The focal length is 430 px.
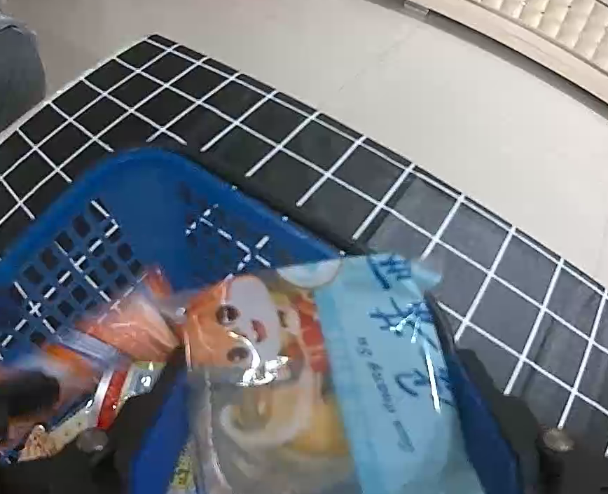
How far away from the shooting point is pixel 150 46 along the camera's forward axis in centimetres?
45.1

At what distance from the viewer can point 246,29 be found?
49.42 inches

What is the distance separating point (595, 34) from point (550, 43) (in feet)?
0.53

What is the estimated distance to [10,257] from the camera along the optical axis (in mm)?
156

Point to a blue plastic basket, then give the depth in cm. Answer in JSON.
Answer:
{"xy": [98, 180], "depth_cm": 18.0}

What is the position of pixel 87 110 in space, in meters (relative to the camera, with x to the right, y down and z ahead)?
(-0.227, -0.141, 0.391)

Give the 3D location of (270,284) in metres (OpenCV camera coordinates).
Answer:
(-0.009, 0.010, 0.113)

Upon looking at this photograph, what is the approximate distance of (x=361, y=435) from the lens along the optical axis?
0.10 meters

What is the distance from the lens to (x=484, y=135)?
3.367 feet

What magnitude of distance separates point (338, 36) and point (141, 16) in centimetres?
73.3

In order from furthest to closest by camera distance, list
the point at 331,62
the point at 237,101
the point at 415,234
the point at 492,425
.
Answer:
1. the point at 331,62
2. the point at 237,101
3. the point at 415,234
4. the point at 492,425

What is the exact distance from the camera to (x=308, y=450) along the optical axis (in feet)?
0.31

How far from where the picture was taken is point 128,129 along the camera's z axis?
37.5cm

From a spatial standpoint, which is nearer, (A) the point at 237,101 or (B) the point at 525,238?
(B) the point at 525,238

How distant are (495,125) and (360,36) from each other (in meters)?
0.52

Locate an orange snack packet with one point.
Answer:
[126, 327]

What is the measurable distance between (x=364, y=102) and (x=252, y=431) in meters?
1.07

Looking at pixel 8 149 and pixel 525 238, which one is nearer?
pixel 525 238

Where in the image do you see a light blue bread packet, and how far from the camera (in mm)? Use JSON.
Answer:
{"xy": [392, 397], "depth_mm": 99}

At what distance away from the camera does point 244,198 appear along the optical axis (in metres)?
0.17
